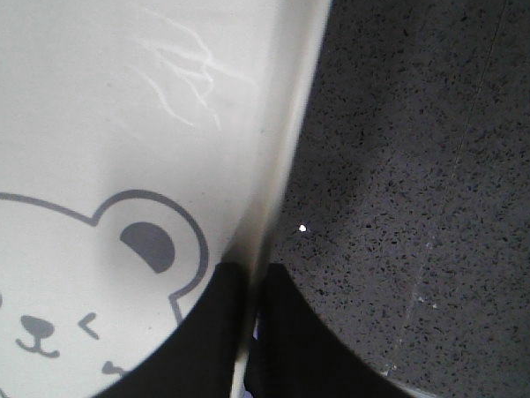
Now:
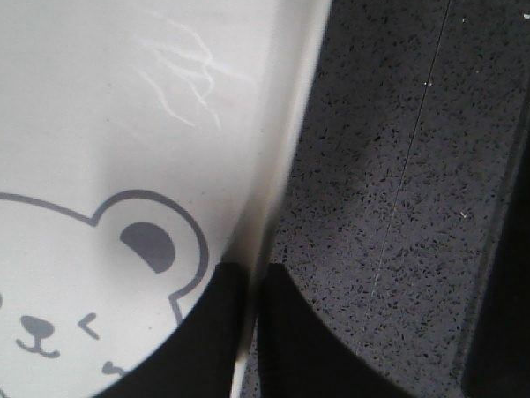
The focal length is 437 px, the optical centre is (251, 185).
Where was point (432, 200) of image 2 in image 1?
[519, 81]
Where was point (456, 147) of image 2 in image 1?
out of view
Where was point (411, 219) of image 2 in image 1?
[497, 100]
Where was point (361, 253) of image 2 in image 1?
[443, 135]
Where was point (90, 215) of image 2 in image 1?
moved
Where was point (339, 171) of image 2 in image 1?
[423, 51]
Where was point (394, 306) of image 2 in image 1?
[475, 188]
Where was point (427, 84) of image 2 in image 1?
out of view
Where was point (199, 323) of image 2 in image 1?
on the gripper
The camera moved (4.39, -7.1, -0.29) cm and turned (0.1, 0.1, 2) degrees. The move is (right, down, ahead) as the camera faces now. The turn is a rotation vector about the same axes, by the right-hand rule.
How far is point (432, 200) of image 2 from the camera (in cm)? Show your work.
Match in image 1: (519, 81)
Lens distortion: small
Without the rotation = (519, 81) rotated by (-0.1, -0.1, -2) degrees = (514, 73)
Disparity in y = 73 - 200 = -127 px
Pixels from centre = 73 - 185 = -112 px
Depth = (focal length × move down - pixels from centre × move ahead) / disparity = (437 × (-7.1) - (-112) × (-0.29)) / (-127) = (-3102.7 - 32.48) / (-127) = -3135.18 / (-127) = 24.7 cm
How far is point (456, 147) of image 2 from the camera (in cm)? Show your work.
Match in image 1: out of view, so can't triangulate
Depth ≈ 24.6 cm
